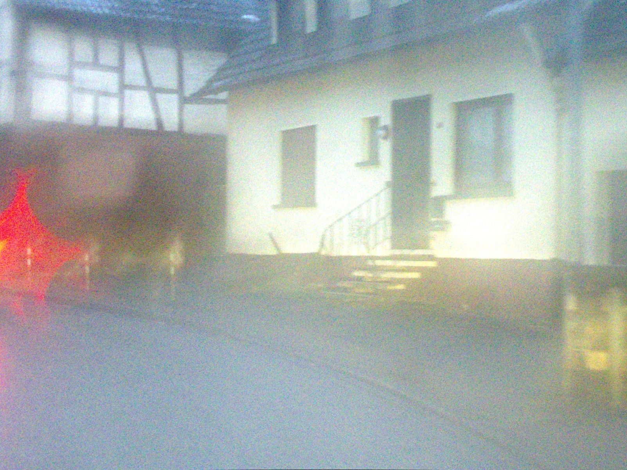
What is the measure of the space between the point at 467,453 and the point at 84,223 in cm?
1856

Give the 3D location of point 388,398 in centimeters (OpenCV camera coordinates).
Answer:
(60, 131, 1080)

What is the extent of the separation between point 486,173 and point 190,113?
386 inches

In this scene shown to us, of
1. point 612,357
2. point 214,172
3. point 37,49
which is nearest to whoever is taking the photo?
point 612,357

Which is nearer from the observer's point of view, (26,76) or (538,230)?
(538,230)

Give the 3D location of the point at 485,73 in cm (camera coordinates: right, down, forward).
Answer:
(237, -221, 1849)

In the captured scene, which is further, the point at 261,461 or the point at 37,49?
the point at 37,49

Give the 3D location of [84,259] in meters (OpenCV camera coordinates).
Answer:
(-4.46, 0.47, 26.17)

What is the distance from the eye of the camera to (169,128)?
27100mm

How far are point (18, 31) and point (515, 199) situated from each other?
12342 millimetres

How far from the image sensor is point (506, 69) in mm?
18084

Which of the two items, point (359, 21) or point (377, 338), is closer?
point (377, 338)

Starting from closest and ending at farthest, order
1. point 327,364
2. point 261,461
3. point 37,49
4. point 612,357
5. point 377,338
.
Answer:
point 261,461, point 612,357, point 327,364, point 377,338, point 37,49

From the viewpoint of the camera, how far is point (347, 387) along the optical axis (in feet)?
37.1

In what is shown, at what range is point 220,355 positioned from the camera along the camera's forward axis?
13.9 metres

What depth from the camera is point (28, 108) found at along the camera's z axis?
25877 millimetres

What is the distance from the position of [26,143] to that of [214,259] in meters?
4.51

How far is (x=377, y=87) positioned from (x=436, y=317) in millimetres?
4935

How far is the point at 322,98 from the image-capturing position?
23.1m

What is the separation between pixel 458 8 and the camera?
62.9ft

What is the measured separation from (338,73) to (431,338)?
7988mm

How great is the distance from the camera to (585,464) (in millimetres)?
7936

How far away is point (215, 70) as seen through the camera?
2775 centimetres
